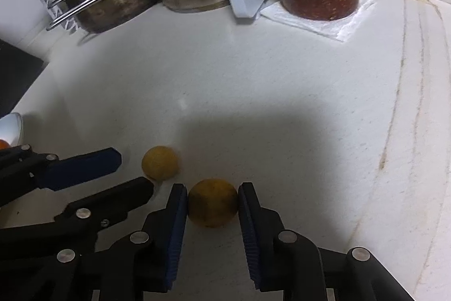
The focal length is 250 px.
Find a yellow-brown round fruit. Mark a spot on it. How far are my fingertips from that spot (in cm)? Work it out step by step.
Where the fingertips would meet: at (213, 193), depth ≈ 12.9 cm
Yellow-brown round fruit: at (213, 203), depth ≈ 11.4 cm
Forward = object depth - fingertip depth = 11.4 - 12.9 = -1.5 cm
Right of the fingertips ≈ 0.0 cm
Down from the fingertips ≈ 0.1 cm
Distance = sqrt(forward^2 + right^2 + down^2) = sqrt((-1.5)^2 + 0.0^2 + 0.1^2) = 1.5 cm
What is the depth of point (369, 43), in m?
0.17
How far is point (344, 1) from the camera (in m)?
0.18
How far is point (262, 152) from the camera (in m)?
0.15
